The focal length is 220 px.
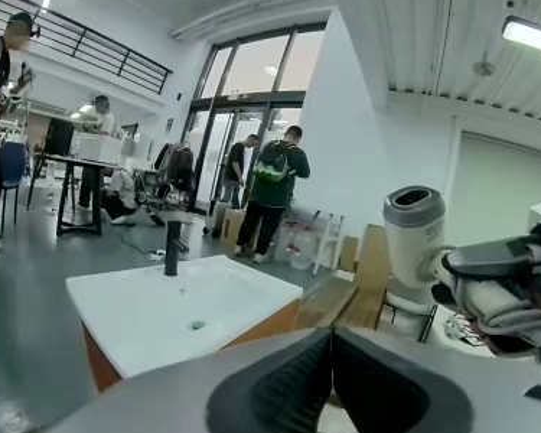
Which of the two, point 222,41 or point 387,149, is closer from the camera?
point 387,149

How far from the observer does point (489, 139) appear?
1.832 metres

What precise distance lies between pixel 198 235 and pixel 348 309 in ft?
7.181

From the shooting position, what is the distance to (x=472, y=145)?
196.7cm

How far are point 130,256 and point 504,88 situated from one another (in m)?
4.065

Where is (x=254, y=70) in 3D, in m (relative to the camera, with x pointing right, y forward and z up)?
(-0.465, 4.248, 3.096)

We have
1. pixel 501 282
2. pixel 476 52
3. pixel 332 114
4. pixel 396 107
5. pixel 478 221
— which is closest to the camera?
pixel 501 282

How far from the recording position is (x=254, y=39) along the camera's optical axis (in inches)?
171.12

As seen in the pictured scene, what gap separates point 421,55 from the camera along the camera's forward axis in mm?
1561

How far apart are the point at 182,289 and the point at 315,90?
134.16 inches

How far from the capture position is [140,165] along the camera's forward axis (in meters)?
5.261

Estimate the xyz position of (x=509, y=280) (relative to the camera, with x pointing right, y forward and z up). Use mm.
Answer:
(195, 108, -55)

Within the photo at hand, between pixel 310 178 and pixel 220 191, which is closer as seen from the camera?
pixel 310 178

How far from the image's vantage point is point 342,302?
1.906 m

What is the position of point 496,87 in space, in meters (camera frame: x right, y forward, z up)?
(2.287, 1.314, 1.456)

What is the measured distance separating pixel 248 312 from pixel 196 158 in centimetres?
480.7

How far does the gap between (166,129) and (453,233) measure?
20.227 feet

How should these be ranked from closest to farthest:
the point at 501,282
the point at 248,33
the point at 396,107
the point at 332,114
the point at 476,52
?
the point at 501,282 < the point at 476,52 < the point at 396,107 < the point at 332,114 < the point at 248,33

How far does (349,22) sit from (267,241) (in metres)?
2.247

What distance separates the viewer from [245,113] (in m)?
4.281

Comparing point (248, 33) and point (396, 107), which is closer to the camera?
point (396, 107)

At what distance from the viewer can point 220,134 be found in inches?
180.23

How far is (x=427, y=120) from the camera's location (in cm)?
221.3
